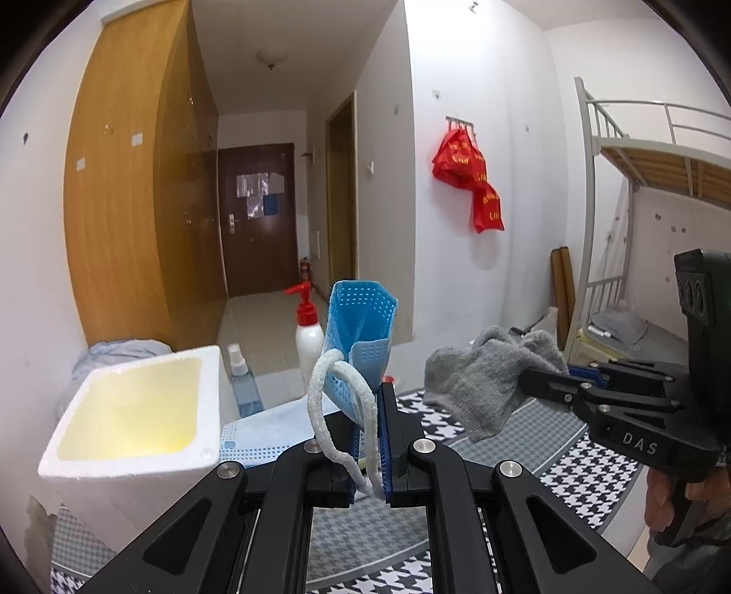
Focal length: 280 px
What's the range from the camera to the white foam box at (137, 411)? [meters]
0.227

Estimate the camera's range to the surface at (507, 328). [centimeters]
191.4

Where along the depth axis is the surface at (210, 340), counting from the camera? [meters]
2.040

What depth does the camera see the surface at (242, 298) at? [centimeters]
349.0

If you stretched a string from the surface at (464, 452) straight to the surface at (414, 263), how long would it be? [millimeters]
1211

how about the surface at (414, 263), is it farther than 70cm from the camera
Yep.

